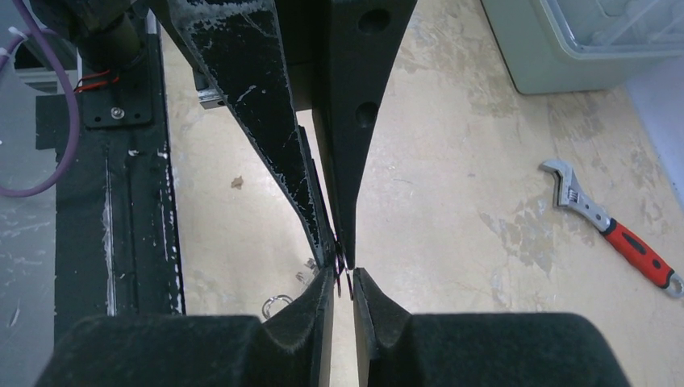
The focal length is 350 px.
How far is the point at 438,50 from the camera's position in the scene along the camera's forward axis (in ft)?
1.73

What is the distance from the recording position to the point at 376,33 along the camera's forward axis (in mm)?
87

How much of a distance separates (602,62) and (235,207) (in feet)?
1.65

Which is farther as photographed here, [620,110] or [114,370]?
[620,110]

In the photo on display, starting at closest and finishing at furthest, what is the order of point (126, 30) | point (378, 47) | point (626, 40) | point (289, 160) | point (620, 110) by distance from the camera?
point (378, 47) < point (289, 160) < point (126, 30) < point (626, 40) < point (620, 110)

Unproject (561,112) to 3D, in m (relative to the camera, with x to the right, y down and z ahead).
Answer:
(0.330, -0.133, 0.537)

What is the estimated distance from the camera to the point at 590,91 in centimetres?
56.3

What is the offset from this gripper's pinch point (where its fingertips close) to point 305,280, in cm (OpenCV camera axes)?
(-4.6, 6.6, 24.2)

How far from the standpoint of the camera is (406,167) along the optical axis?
1.496ft

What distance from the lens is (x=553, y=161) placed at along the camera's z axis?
49.0 centimetres

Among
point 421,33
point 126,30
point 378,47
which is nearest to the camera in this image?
point 378,47

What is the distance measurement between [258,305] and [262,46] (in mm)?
336

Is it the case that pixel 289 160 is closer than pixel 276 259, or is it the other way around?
pixel 289 160

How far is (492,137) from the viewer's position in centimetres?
49.7

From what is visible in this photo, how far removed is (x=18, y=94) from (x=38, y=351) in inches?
10.87

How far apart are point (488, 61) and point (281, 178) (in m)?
0.52

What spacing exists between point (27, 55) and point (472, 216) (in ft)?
1.85

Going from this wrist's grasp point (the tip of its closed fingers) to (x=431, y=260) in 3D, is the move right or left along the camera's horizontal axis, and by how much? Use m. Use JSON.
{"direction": "right", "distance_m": 0.102}

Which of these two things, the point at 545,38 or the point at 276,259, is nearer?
the point at 276,259

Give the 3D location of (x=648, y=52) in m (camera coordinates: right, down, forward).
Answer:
(0.390, -0.189, 0.450)

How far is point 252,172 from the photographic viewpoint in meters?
0.42

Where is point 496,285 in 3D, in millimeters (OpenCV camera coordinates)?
(183, 108, 431)

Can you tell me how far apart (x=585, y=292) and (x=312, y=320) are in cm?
49.6

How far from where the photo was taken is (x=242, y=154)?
0.42m

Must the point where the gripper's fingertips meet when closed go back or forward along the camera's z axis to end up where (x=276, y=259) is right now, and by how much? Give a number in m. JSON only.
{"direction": "forward", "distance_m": 0.243}

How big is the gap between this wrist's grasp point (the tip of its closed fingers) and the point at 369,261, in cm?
26.7

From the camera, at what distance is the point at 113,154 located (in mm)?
387
